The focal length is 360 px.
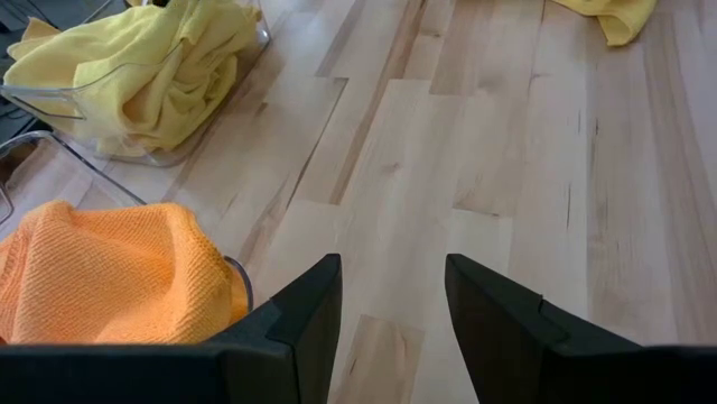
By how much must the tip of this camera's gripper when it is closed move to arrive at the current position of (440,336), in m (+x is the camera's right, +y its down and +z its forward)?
(0.039, 0.061, 0.115)

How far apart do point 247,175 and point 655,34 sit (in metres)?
0.394

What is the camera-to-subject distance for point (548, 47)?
1.136ft

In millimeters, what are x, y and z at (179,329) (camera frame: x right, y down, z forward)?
(-74, 50, 146)

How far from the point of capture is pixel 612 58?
32.1 cm

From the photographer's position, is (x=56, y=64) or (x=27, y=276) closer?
(x=27, y=276)

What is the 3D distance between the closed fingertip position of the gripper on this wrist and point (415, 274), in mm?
145

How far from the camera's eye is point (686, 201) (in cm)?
23.8

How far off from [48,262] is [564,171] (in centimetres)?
31.8

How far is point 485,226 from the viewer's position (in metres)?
0.258

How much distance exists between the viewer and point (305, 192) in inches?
12.19

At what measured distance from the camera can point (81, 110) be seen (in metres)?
0.310

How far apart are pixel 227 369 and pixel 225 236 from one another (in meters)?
0.283

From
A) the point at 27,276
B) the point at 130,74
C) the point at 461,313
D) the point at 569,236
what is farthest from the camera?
the point at 130,74

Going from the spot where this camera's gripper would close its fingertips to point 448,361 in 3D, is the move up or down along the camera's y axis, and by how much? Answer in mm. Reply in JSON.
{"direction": "down", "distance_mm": 74}

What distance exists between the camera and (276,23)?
480 millimetres

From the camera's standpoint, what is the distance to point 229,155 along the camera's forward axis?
35.5 cm

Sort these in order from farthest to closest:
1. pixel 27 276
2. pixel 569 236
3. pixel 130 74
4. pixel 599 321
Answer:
1. pixel 130 74
2. pixel 569 236
3. pixel 599 321
4. pixel 27 276

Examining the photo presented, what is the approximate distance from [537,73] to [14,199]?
55.2cm

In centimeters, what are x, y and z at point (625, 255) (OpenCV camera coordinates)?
(16.7, 3.1, 22.7)

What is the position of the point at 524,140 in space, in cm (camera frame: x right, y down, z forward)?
(13.2, -5.2, 29.2)

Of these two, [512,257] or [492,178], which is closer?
[512,257]

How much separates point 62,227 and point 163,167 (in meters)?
0.204

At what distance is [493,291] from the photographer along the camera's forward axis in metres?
0.079

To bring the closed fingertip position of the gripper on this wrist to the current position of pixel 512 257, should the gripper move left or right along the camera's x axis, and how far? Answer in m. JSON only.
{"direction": "right", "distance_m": 0.090}

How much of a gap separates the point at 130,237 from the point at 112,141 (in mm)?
227

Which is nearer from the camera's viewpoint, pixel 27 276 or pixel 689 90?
pixel 27 276
